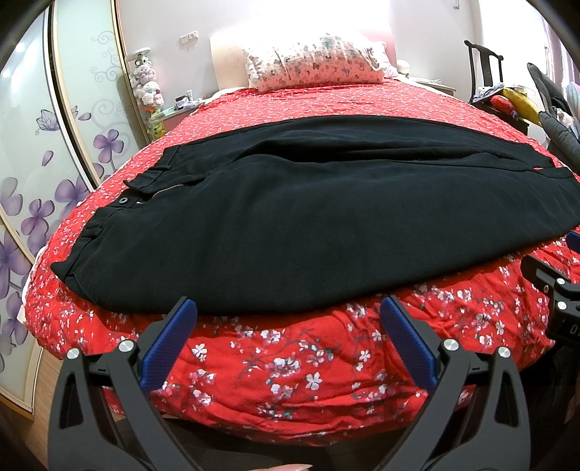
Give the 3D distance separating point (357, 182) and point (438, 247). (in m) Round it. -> 0.09 m
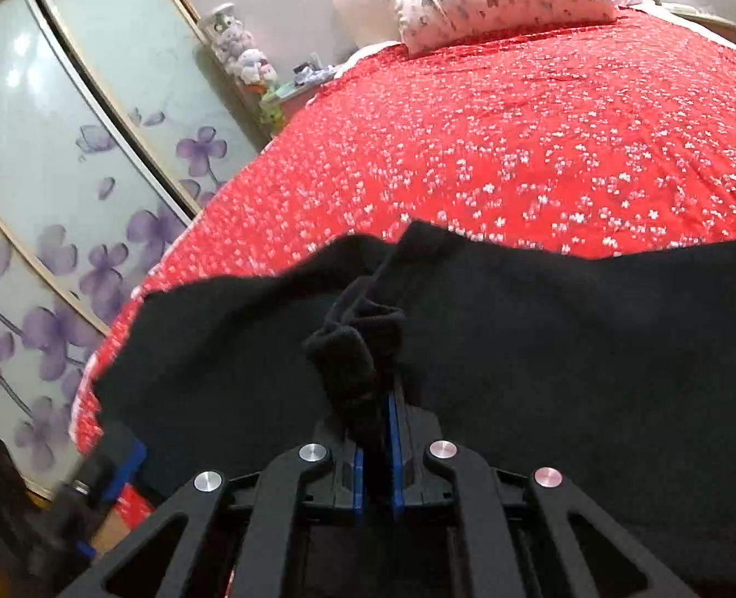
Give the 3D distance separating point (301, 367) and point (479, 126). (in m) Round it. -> 0.37 m
